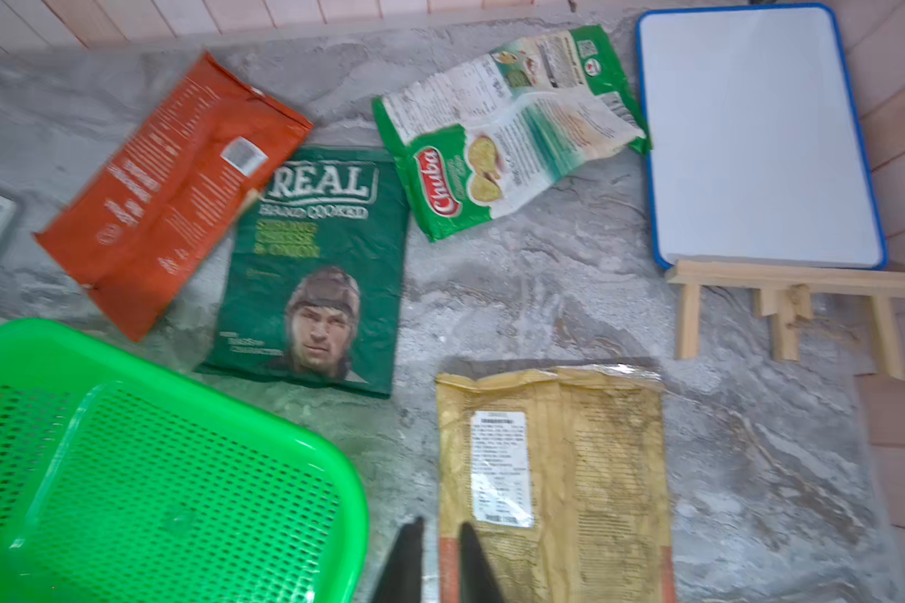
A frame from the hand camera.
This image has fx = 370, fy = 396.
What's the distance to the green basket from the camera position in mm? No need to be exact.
360 millimeters
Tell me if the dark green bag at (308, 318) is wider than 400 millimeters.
Nope
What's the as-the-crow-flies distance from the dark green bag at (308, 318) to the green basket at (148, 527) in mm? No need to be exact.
240 millimeters
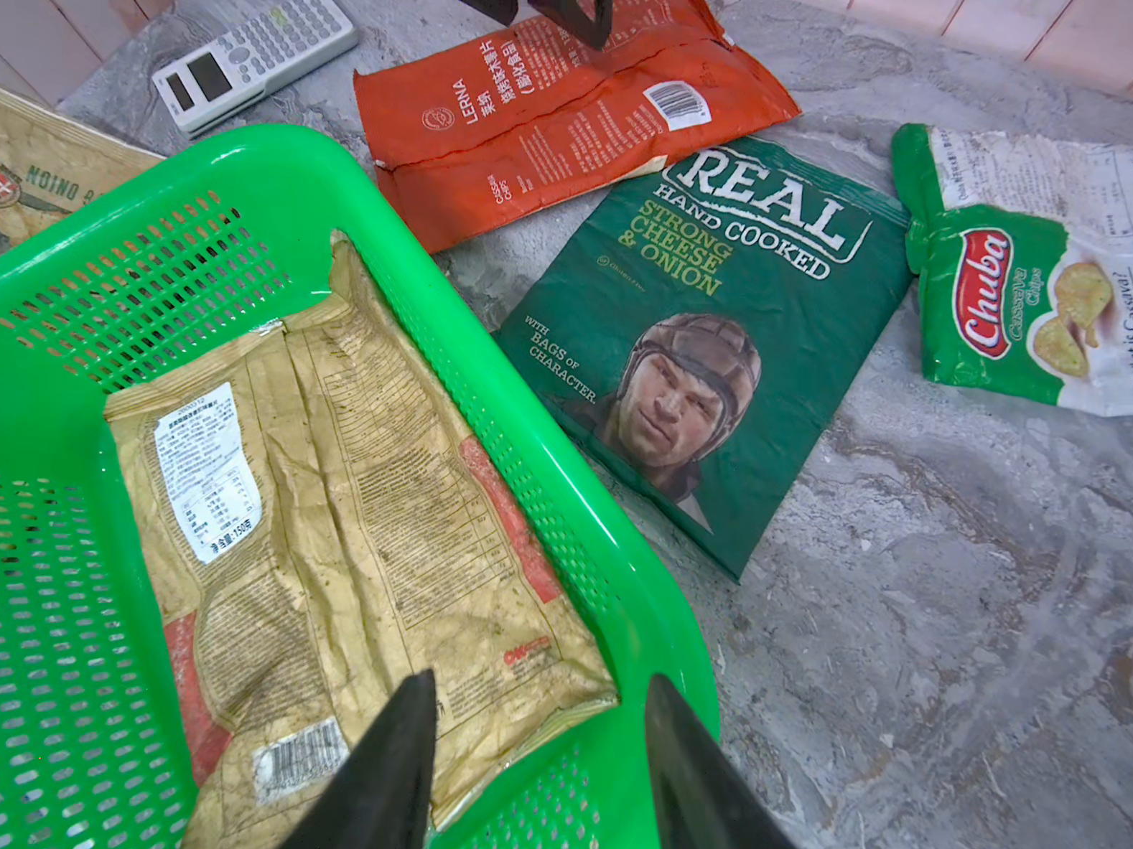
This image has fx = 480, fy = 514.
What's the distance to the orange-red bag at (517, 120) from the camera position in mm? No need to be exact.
369 millimeters
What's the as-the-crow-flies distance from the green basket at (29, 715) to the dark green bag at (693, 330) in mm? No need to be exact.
374 millimeters
